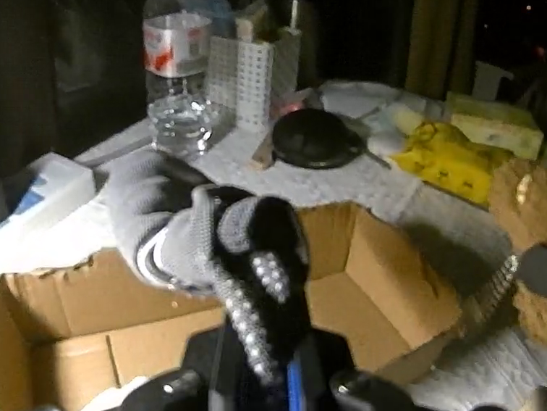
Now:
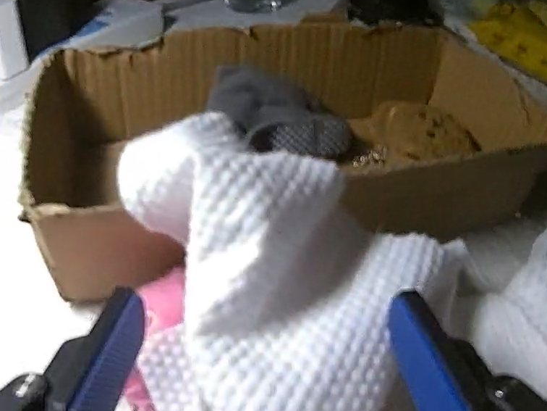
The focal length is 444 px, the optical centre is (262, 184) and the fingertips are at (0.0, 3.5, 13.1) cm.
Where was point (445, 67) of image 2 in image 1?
[356, 244]
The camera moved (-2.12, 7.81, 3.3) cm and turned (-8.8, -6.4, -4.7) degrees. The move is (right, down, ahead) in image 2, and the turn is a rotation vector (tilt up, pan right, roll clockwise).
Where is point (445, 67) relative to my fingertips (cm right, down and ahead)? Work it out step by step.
In image 1: (356, 244)
Lens distortion: too large to triangulate
Depth by eye ≈ 28.9 cm
Right of the camera ≈ 13.0 cm
Down from the camera ≈ -8.3 cm
From the fingertips = (right, down, depth) - fingertips = (13.0, -8.3, 28.9) - (0.0, 3.5, 13.1) = (13.0, -11.8, 15.8) cm
Between the fingers? no
